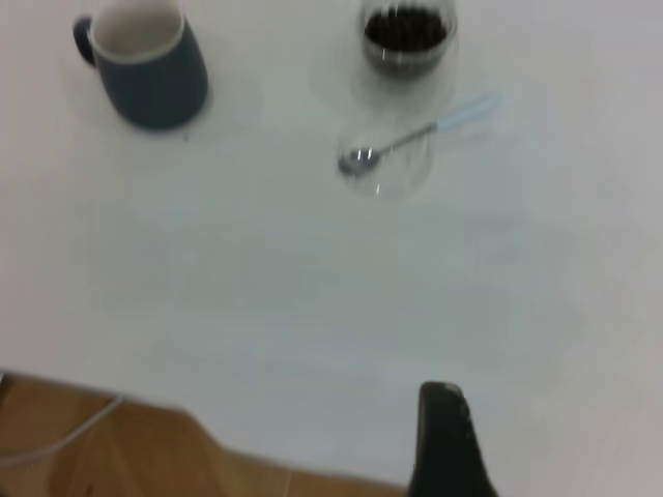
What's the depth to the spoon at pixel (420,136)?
58.6 cm, roughly.
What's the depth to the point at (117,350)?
49.8 cm, roughly.
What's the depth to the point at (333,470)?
45.2 cm, roughly.
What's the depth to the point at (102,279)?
52.8 cm, roughly.
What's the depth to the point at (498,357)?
48.5 cm, roughly.
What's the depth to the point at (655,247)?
52.4 cm, roughly.
